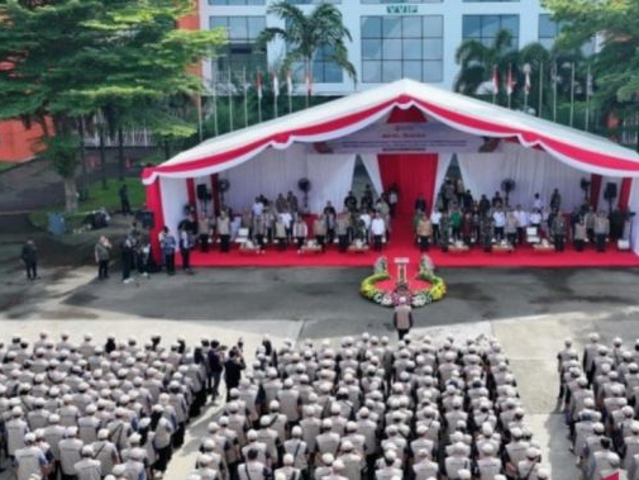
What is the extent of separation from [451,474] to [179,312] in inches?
418

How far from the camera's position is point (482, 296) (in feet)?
63.6

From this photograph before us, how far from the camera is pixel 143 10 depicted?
27.2 meters

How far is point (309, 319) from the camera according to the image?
18.3 metres

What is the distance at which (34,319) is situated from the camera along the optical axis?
19053mm

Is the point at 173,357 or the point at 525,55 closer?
the point at 173,357

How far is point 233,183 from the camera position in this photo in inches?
1034

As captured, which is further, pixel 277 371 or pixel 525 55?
pixel 525 55

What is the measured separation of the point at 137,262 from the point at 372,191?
8.11 m

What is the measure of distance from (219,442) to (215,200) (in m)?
16.3

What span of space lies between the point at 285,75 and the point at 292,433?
1018 inches

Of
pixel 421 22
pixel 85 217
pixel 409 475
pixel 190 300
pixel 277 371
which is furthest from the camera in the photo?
pixel 421 22

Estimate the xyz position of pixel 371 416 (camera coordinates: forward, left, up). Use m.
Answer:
(10.98, -0.70, -2.34)

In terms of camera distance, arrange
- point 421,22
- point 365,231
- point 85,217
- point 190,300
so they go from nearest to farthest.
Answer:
point 190,300 → point 365,231 → point 85,217 → point 421,22

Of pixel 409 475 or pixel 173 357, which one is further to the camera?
pixel 173 357

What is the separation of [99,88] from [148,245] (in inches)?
231

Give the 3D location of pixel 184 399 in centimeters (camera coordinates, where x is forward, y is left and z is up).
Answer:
(1223, 196, -232)

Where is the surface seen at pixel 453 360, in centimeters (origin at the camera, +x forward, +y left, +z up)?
(1268, -208, -187)

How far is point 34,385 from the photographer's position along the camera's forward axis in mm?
12485

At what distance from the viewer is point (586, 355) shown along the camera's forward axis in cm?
1356

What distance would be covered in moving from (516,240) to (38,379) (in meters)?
15.1

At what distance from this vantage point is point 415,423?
1129cm

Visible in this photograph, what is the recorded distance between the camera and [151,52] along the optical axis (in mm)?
27439
